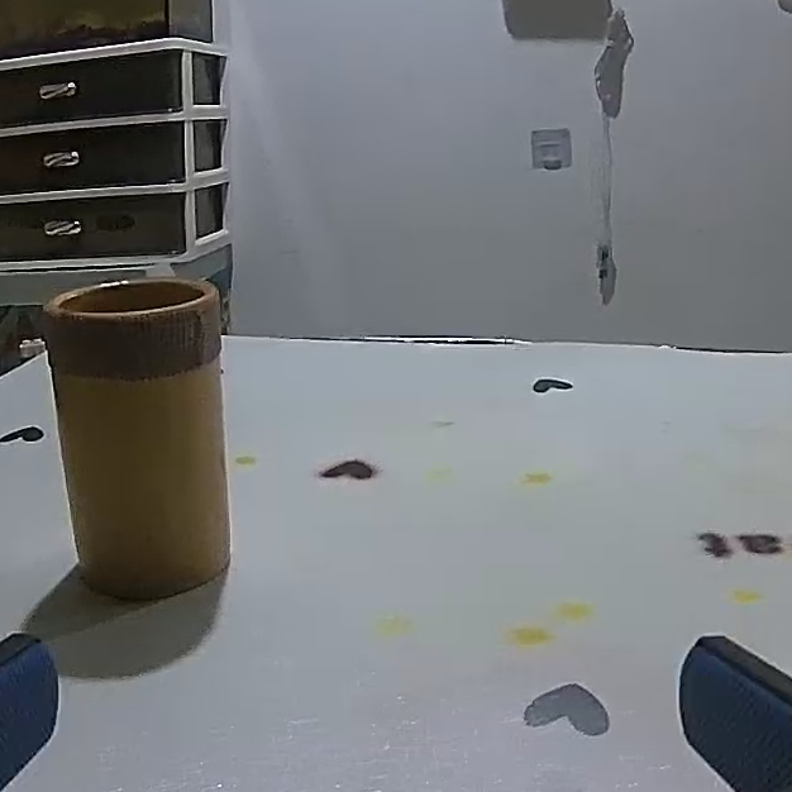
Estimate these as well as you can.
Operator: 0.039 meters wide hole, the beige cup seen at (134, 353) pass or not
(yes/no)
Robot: No.
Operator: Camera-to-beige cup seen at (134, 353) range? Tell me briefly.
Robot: About 0.349 meters from the camera.
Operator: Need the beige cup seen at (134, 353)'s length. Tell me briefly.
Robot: It's about 0.134 meters long.
